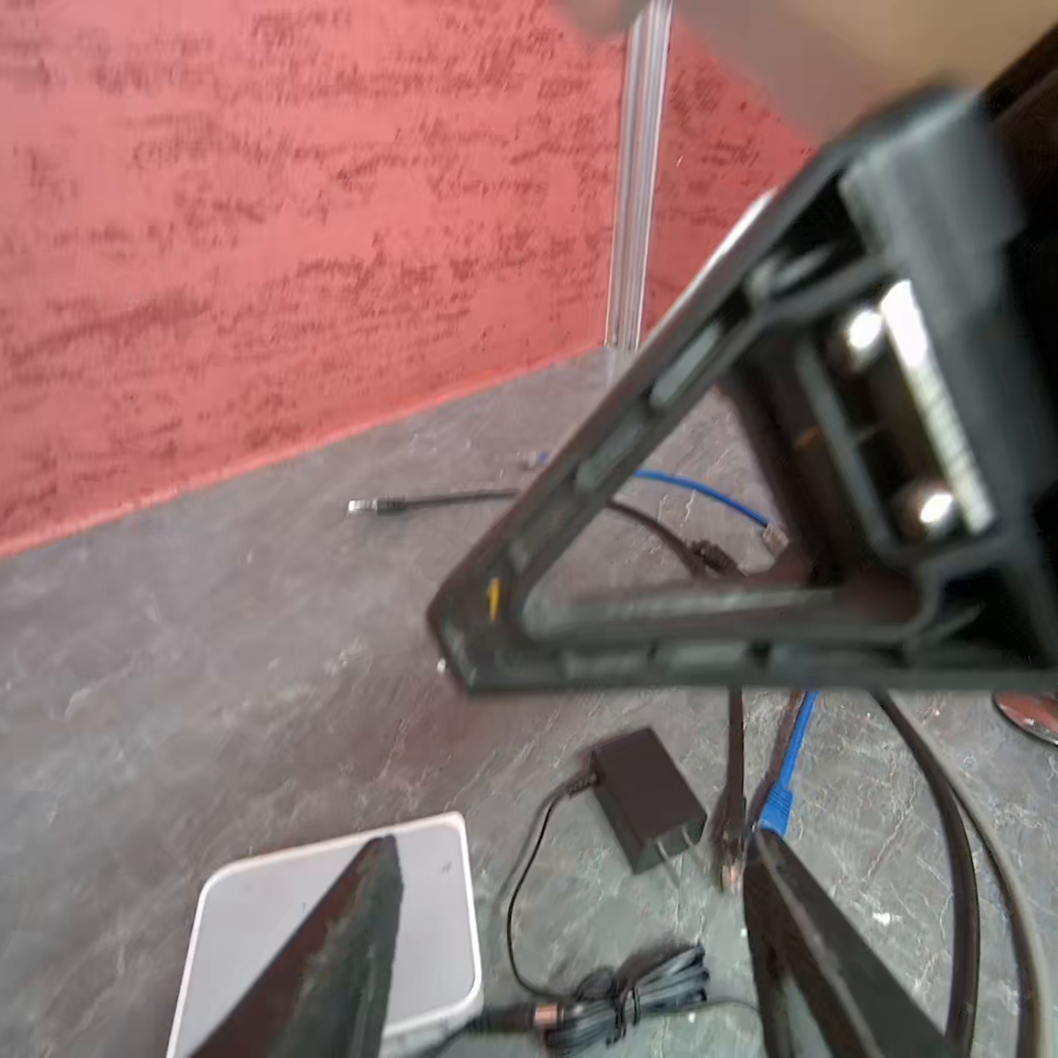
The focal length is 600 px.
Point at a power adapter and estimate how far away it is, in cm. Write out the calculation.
Location: (651, 806)
Endpoints: (607, 815), (684, 778)
Size in pixels = √((684 − 607)² + (815 − 778)²) = 85 px
Physical size ≈ 3.9 cm
Distance from the camera = focal length × physical size / size in pixels = 600 × 3.9 / 85 = 27.5 cm
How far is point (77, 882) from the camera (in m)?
0.255
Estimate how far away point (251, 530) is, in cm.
44.5
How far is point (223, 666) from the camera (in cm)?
34.8
